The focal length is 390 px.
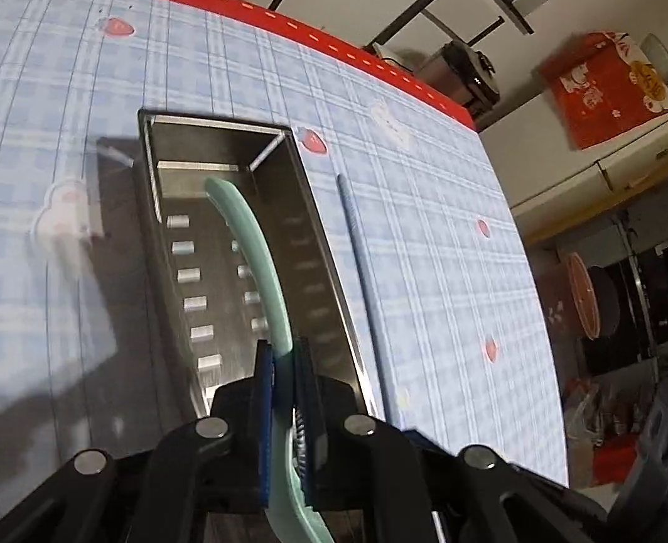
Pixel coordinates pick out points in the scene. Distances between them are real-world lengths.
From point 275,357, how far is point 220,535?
0.394 ft

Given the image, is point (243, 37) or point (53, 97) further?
point (243, 37)

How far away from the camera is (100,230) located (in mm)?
168

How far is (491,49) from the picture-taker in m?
1.391

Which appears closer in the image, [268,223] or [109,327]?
[109,327]

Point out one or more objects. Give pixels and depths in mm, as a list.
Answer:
- mint-green spoon (257,256): 115 mm
- long perforated steel tray (179,294): 149 mm

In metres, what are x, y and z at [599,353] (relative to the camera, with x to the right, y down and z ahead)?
(2.380, 0.728, 2.775)

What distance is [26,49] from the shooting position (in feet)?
0.515

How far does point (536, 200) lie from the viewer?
158.2cm

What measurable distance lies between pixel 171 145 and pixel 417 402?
24.4 cm

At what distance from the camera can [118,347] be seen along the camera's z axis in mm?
158

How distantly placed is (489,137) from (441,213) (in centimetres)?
162.9

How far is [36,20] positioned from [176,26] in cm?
11.6

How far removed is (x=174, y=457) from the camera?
65 mm

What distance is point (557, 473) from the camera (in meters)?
0.430

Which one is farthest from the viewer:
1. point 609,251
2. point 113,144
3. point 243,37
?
point 609,251

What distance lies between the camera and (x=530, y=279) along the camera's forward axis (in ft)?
1.708

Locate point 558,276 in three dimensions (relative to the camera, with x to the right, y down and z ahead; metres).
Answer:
(0.625, 0.020, 0.942)
